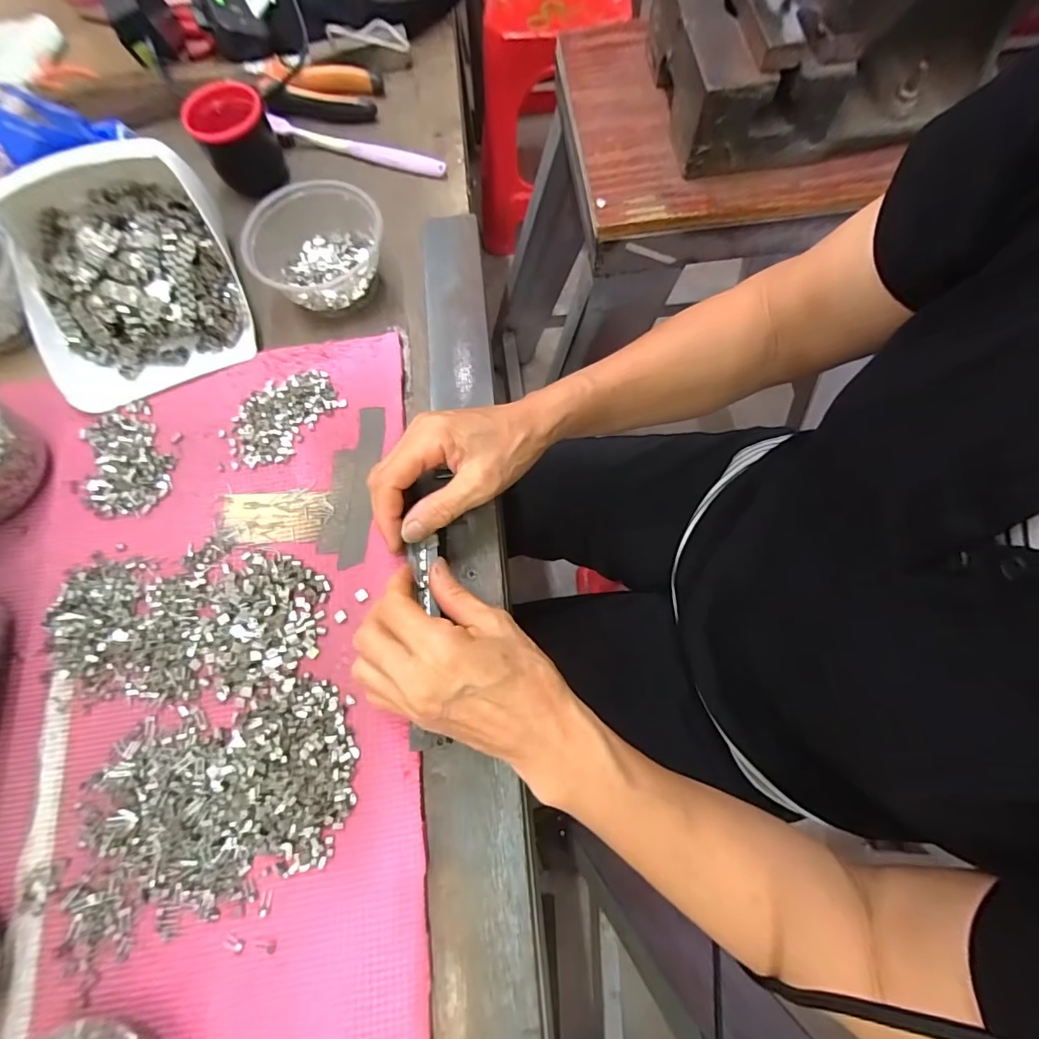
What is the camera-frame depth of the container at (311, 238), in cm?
40.0
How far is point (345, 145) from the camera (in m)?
0.455
